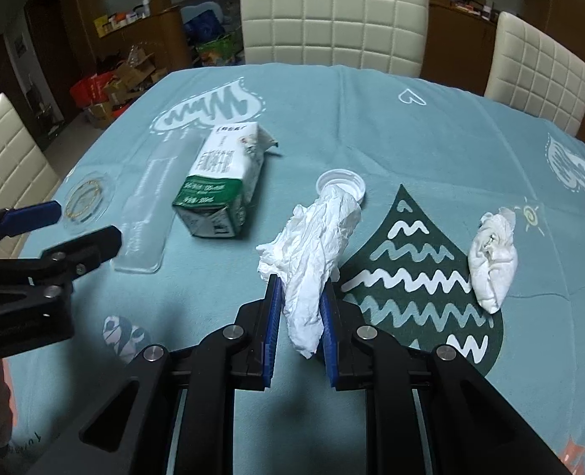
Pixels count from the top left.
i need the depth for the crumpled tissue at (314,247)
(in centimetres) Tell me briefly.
Close to 11.6 cm.

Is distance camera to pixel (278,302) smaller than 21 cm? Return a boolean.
True

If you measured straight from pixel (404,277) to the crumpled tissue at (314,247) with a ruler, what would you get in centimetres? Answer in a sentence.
It's about 9.1 cm.

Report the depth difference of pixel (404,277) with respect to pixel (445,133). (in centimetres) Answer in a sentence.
I'd say -9.0 cm.

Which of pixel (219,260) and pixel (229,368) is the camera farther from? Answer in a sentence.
It's pixel (219,260).

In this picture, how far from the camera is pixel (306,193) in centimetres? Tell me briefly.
Estimated at 21.6 cm.

